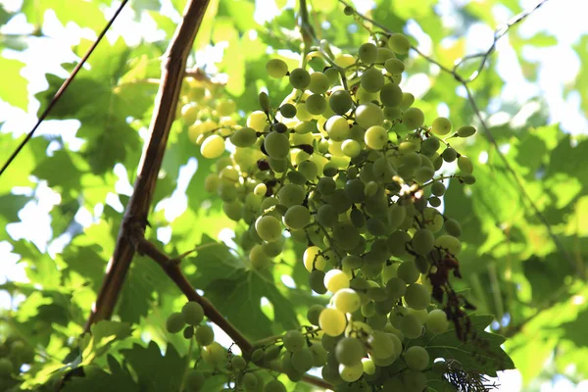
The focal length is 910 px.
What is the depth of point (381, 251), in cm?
52.0
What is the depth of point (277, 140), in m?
0.557
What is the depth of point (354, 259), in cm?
52.4
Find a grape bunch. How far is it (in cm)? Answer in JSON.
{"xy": [350, 213], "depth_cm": 54.1}
